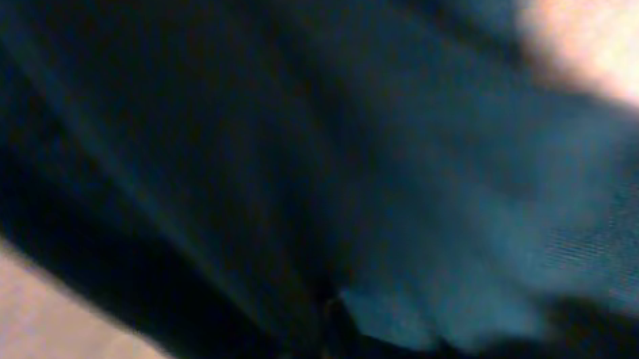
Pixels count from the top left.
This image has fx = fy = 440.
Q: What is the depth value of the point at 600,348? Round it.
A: ~15 centimetres
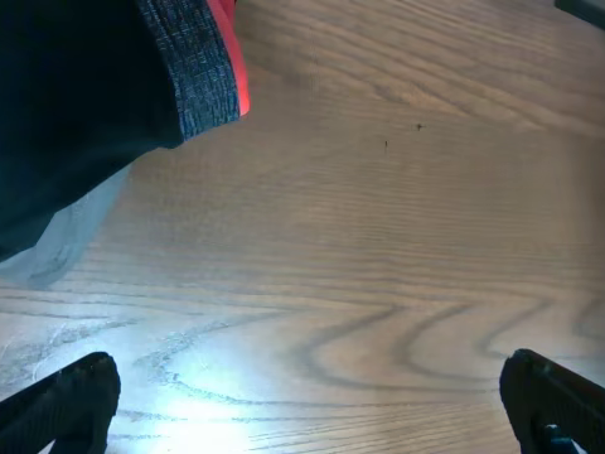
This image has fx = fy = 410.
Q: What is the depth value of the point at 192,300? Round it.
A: ~30 centimetres
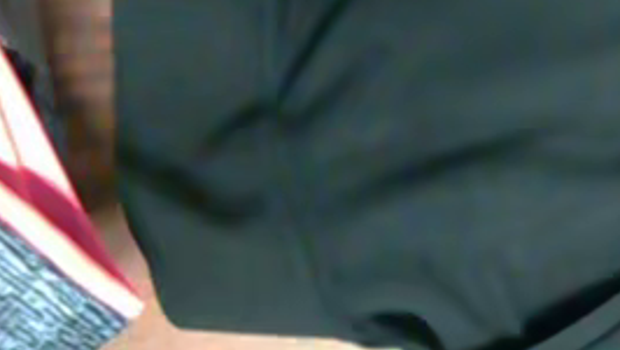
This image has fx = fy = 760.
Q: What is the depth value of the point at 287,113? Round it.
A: ~34 centimetres
